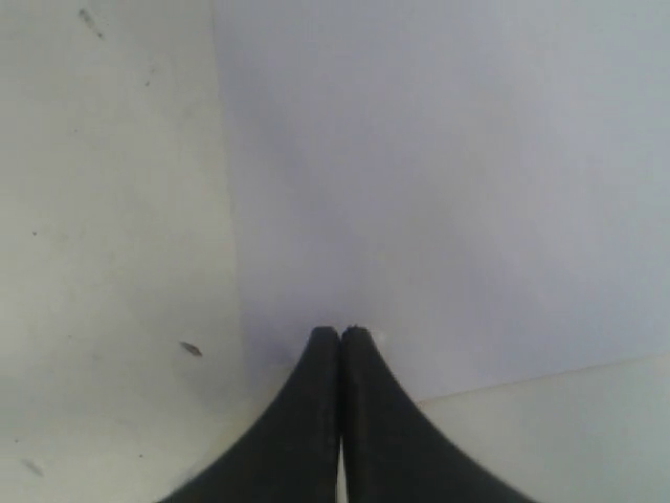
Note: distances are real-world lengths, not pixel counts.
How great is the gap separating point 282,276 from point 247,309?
12 millimetres

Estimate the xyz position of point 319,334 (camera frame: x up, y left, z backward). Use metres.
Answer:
(-0.023, 0.003, -0.110)

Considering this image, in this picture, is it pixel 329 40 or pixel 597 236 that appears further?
pixel 597 236

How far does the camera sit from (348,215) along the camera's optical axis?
0.135m

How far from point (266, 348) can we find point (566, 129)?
4.18 inches

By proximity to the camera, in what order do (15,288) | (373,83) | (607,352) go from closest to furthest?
(15,288) < (373,83) < (607,352)

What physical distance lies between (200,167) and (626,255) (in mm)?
128

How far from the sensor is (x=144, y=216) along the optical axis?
0.399 ft

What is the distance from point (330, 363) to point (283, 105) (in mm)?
66

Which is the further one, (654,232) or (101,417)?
(654,232)

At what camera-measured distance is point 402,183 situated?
0.139 metres

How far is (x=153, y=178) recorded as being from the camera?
12.2 cm

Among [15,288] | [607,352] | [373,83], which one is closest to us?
[15,288]

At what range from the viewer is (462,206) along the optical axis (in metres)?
0.143

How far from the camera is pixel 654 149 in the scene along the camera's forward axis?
161 mm

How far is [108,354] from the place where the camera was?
0.392 feet

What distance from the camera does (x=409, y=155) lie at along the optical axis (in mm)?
139

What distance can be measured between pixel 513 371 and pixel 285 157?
8.8cm

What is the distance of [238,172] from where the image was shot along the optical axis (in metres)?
0.127

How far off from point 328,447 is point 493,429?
9.2 cm

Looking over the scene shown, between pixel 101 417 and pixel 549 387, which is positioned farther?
pixel 549 387

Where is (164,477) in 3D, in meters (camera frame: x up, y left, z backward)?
(-0.059, 0.040, -0.123)

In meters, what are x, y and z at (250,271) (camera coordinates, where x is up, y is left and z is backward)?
(-0.011, 0.021, -0.128)
